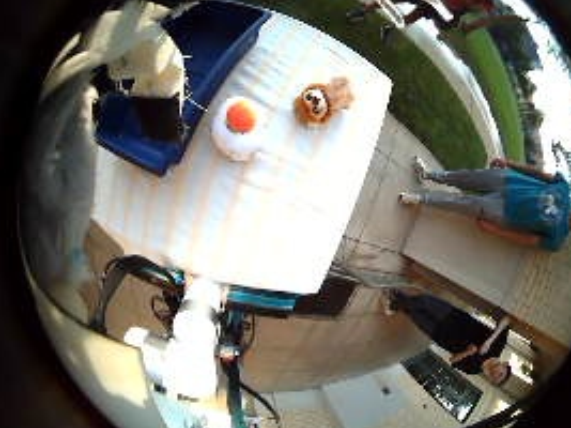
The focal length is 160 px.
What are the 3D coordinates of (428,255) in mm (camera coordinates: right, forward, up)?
(1294, 1100, -426)

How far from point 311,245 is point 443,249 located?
144.9cm

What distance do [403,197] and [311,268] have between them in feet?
4.298

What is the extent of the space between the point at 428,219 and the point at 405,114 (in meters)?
1.055

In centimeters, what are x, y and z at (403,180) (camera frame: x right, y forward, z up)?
(110.3, 123.7, 29.7)

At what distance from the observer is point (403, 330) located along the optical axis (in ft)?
6.814

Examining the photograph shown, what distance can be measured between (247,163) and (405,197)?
1444 mm

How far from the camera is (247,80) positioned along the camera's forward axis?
10.20 inches

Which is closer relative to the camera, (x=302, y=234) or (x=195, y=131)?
(x=195, y=131)

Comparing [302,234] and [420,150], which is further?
[420,150]

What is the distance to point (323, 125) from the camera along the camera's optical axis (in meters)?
0.311

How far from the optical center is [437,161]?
1.265 metres

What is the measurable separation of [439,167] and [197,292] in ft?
7.618

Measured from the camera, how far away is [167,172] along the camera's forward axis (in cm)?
27.3

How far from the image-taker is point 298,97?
0.282m

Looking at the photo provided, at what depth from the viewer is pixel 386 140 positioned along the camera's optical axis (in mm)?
1108

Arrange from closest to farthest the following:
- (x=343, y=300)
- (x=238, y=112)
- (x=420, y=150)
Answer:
(x=238, y=112) < (x=343, y=300) < (x=420, y=150)

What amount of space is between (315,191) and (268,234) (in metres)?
0.140

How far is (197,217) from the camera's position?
317 mm

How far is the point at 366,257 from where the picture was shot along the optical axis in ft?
4.470

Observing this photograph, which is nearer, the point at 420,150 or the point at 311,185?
the point at 311,185

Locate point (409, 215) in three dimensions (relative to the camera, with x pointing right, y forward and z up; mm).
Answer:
(1270, 1355, -37)

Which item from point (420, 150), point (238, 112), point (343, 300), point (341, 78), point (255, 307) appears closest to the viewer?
point (238, 112)
